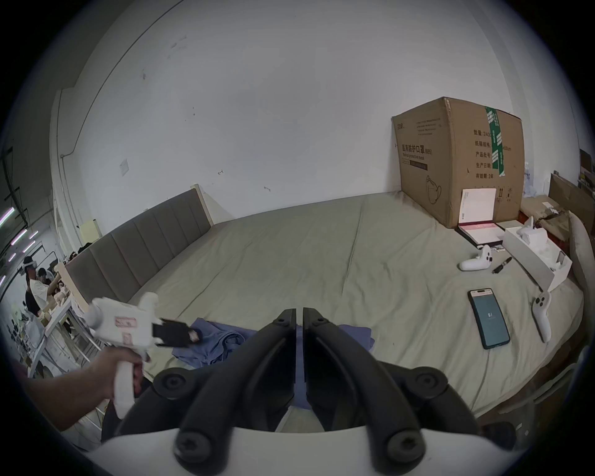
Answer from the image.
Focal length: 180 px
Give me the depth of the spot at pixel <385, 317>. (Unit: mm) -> 323 mm
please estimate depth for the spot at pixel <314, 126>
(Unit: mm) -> 965 mm
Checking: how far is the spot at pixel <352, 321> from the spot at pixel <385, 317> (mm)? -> 73 mm
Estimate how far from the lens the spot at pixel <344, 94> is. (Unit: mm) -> 827 mm
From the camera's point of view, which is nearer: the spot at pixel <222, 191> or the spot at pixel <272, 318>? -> the spot at pixel <272, 318>
